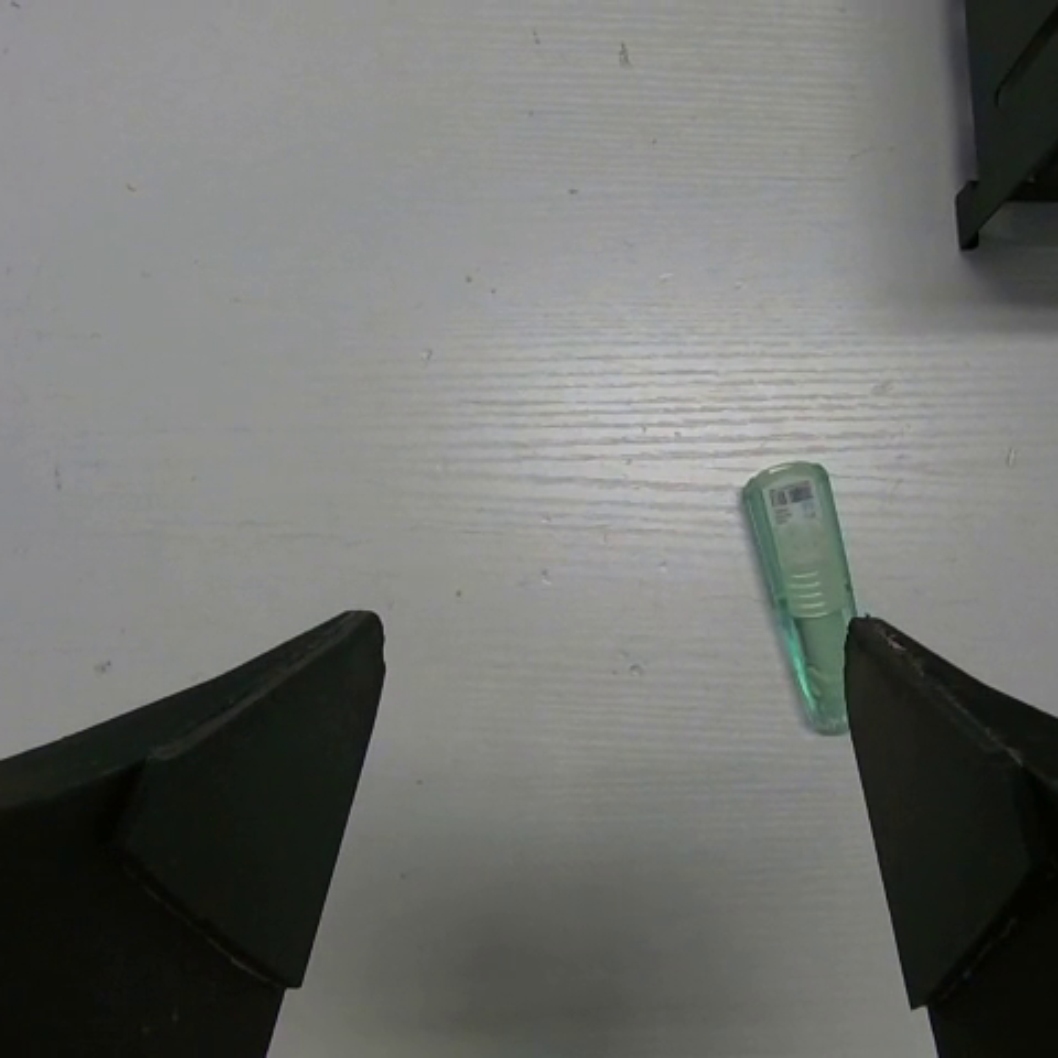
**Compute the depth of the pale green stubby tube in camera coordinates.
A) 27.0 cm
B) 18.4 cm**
A)

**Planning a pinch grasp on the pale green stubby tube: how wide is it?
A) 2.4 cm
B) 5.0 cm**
A)

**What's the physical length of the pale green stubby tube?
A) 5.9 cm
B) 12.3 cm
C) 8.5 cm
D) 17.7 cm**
C)

